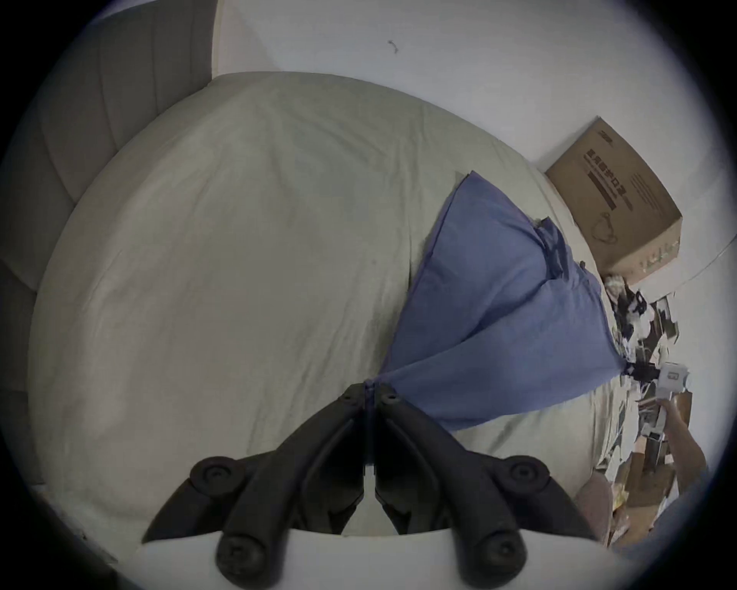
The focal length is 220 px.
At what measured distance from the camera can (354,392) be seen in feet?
0.324

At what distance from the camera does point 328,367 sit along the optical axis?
0.517 feet

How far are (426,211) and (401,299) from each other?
0.441ft

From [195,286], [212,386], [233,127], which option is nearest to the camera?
[212,386]

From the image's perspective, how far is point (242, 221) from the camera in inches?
7.17

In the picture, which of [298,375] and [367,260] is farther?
[367,260]

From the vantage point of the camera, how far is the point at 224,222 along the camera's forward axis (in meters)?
0.176

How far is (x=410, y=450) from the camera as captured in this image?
6.1cm

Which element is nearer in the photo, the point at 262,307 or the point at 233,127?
the point at 262,307

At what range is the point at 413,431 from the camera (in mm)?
68

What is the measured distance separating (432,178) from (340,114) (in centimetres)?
22.7

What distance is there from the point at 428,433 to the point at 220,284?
0.180 metres

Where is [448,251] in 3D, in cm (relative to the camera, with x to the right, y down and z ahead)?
(9.4, -5.2, 24.1)

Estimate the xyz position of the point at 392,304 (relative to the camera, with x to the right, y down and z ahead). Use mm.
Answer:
(21, 8, 194)

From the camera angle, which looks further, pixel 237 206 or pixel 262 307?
pixel 237 206

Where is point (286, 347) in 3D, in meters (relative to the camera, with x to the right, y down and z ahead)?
(-0.062, 0.039, 0.154)

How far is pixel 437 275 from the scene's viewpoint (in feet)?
0.727

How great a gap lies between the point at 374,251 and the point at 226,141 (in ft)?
0.922

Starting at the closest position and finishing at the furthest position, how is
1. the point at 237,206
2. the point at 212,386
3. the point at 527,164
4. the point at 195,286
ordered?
1. the point at 212,386
2. the point at 195,286
3. the point at 237,206
4. the point at 527,164

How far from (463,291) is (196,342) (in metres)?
0.252

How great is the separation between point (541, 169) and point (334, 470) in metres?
1.320

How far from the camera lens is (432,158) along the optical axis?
334 millimetres

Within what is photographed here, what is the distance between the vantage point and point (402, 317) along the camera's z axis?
191mm
